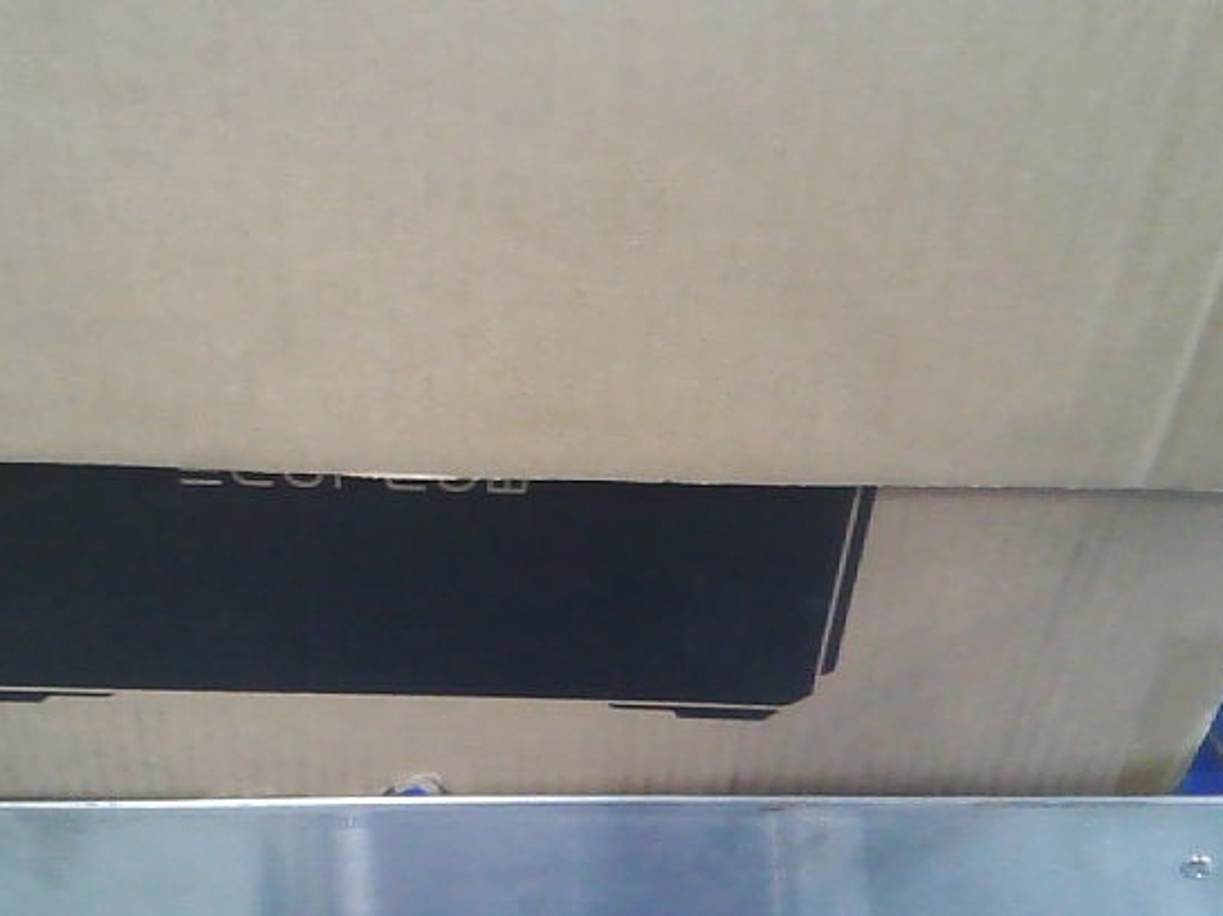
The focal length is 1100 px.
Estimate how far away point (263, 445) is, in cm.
24.5
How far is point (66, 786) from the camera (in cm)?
31.7
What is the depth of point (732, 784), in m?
0.318
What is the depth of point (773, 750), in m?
0.311
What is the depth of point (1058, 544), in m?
0.276
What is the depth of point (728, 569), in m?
0.280
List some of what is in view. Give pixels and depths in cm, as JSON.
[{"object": "large brown cardboard box", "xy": [456, 396], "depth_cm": 24.0}, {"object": "metal shelf front rail", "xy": [241, 894], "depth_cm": 33.7}]
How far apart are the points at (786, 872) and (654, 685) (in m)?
0.079
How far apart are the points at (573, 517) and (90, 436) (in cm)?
11.3
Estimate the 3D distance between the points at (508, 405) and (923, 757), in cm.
16.4
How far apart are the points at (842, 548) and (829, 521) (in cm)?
0.8
